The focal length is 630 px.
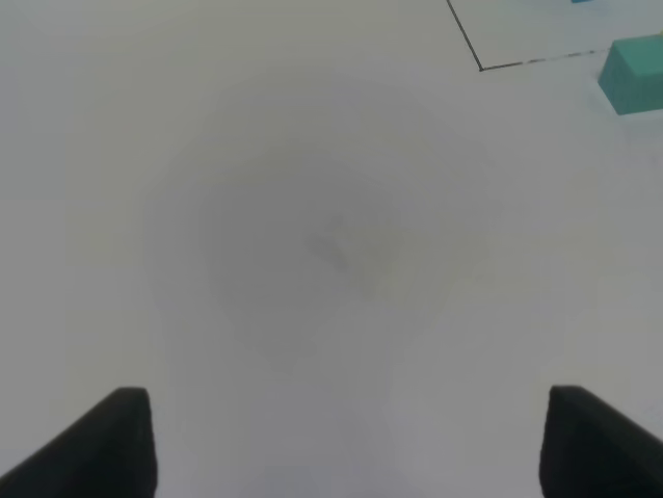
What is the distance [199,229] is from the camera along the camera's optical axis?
439 mm

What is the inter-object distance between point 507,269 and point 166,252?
0.741ft

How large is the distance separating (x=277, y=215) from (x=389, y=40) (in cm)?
20.6

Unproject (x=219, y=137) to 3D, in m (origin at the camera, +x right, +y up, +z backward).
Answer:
(-0.086, 0.086, -0.488)

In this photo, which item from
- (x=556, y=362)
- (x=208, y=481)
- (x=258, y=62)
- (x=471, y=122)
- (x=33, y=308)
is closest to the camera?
(x=208, y=481)

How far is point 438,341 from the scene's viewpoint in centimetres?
38.2

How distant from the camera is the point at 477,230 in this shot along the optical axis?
1.400 ft

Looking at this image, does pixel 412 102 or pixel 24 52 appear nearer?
pixel 412 102

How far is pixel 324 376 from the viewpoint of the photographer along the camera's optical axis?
37.2 cm

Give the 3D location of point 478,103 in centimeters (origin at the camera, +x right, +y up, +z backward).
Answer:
(11.5, 11.4, -49.5)

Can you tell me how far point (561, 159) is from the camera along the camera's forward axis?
45.8cm

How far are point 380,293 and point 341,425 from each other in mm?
89

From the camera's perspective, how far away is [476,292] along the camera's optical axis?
39.9 centimetres

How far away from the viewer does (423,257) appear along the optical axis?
41.6 cm

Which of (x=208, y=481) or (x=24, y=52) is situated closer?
(x=208, y=481)

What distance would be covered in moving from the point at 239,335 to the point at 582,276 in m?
0.22

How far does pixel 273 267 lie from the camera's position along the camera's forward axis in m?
0.42

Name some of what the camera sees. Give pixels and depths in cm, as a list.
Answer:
- teal-green cube (635, 73): 46.1 cm
